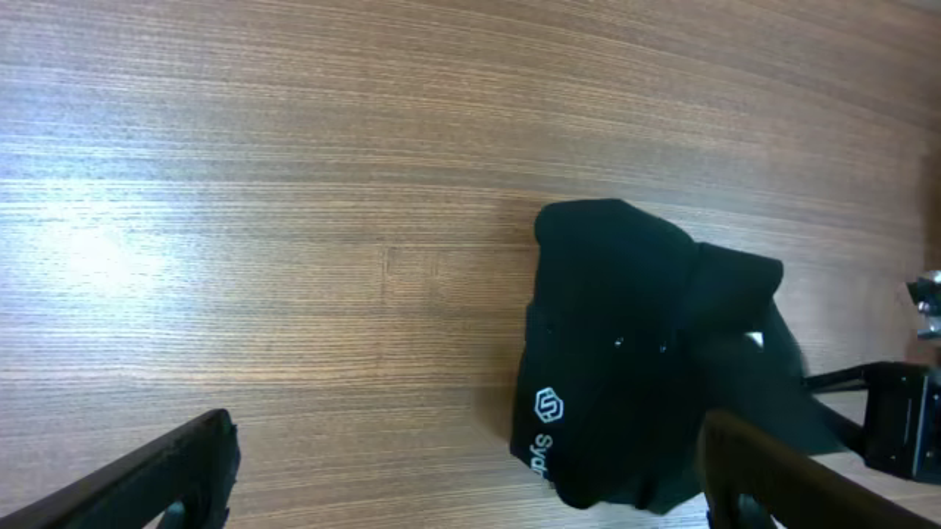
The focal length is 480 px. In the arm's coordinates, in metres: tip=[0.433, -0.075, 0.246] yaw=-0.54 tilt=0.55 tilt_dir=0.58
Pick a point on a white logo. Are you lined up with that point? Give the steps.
White logo: pixel (547, 398)
Spot straight below the gripper: (378, 324)
Offset right in the image ≈ 0.121 m
Offset up in the image ≈ -0.054 m
Image right, in the arm's axes = (cos(yaw), sin(yaw)) = (cos(-0.54), sin(-0.54)) = (0.858, -0.514)
Image up, in the arm's axes = (-sin(yaw), cos(yaw)) = (0.514, 0.858)
Move = offset right × image right + offset up × image up = 0.121 × (0.858, -0.514) + (-0.054) × (0.514, 0.858) = (0.076, -0.109) m
Goal = tip + move = (0.433, -0.075) + (0.076, -0.109) = (0.509, -0.184) m
Length of the move = √(0.076² + (-0.109)²) = 0.133 m
Lined up (within 0.02 m)? 0.133 ≥ 0.02, so no
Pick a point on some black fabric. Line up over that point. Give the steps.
Black fabric: pixel (652, 299)
Spot straight below the gripper: (378, 324)
Offset right in the image ≈ 0.196 m
Offset up in the image ≈ 0.019 m
Image right, in the arm's axes = (cos(yaw), sin(yaw)) = (cos(-0.54), sin(-0.54)) = (0.858, -0.514)
Image up, in the arm's axes = (-sin(yaw), cos(yaw)) = (0.514, 0.858)
Move = offset right × image right + offset up × image up = 0.196 × (0.858, -0.514) + 0.019 × (0.514, 0.858) = (0.178, -0.084) m
Goal = tip + move = (0.433, -0.075) + (0.178, -0.084) = (0.611, -0.159) m
Length of the move = √(0.178² + (-0.084)²) = 0.197 m
Lined up before the move (within 0.02 m)? 0.197 ≥ 0.02, so no
